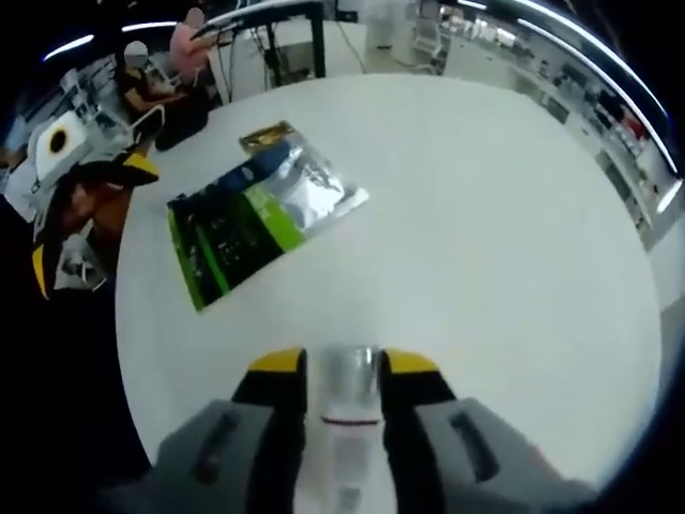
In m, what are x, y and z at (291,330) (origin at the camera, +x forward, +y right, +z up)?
(0.132, -0.031, -0.047)

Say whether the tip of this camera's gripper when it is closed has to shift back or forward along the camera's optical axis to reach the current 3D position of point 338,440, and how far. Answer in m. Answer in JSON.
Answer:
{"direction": "back", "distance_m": 0.028}

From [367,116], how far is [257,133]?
0.139 m

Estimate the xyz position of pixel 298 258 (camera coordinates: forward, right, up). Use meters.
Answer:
(0.154, -0.030, -0.003)

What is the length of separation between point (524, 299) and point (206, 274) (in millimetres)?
254

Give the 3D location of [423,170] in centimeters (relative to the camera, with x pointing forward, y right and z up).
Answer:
(19.7, 7.9, 8.1)

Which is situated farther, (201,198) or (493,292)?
(201,198)

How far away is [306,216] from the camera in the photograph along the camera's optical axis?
16.8 centimetres

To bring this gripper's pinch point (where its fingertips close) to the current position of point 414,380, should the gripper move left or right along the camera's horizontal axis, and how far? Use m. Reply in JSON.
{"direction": "right", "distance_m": 0.019}

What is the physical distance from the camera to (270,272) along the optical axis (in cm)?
14.9

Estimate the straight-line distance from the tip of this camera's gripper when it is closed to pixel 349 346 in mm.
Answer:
6

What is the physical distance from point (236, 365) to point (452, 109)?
0.422 meters

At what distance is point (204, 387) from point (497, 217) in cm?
27.6

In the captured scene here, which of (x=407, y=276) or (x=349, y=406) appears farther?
(x=407, y=276)

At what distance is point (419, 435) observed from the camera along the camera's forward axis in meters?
0.048

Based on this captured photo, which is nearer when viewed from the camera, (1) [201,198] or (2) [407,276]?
(2) [407,276]

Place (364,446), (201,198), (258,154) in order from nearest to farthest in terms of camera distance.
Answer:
(364,446) → (201,198) → (258,154)

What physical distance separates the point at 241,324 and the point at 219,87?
1.847 meters

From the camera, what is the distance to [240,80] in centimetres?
115.5

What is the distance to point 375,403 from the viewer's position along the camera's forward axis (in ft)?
0.356

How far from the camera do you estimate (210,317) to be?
0.134 metres

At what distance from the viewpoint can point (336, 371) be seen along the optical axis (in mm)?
121

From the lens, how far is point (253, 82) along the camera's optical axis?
1.205 metres

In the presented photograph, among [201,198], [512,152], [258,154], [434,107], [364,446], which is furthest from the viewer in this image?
[434,107]

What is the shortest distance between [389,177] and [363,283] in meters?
0.104

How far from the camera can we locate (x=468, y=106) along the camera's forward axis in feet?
0.960

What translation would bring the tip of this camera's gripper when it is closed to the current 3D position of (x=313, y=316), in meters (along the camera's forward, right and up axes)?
(0.009, -0.029, 0.017)
